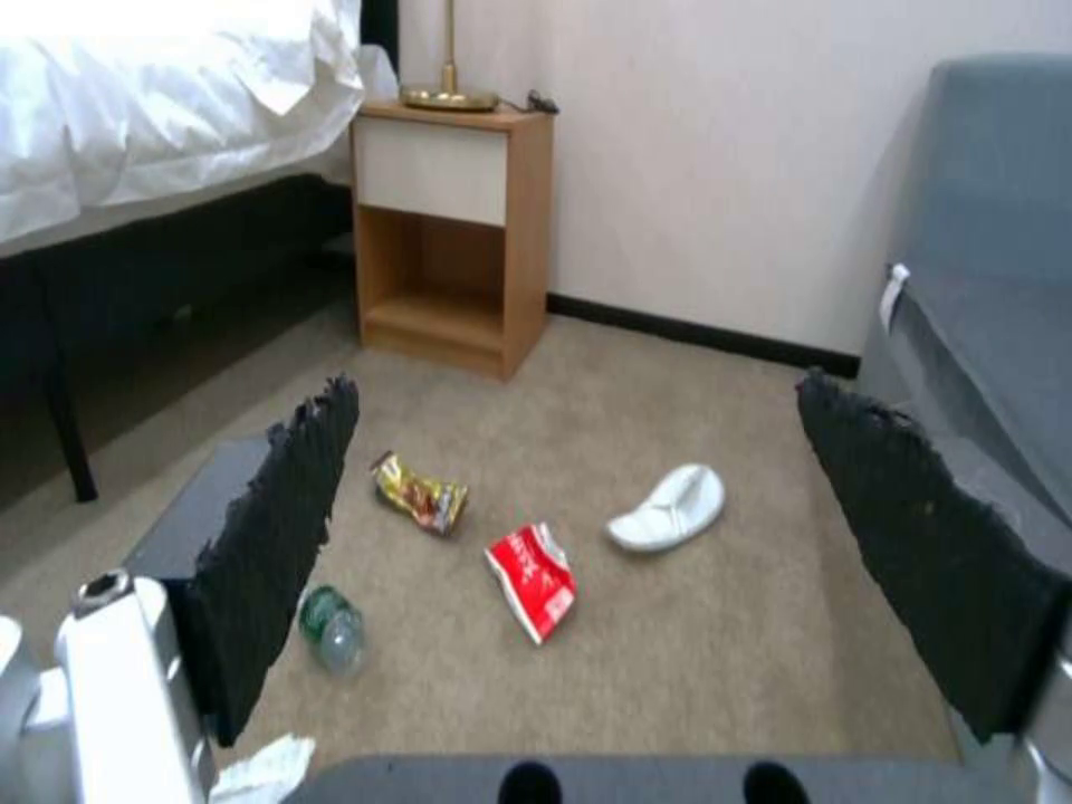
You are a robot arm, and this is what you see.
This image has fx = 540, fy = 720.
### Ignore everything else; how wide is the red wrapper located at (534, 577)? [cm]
10

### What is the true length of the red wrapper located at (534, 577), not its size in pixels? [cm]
15

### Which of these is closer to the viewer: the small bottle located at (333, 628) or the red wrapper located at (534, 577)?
small bottle

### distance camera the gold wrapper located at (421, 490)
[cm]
92

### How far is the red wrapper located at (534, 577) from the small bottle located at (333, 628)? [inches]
11

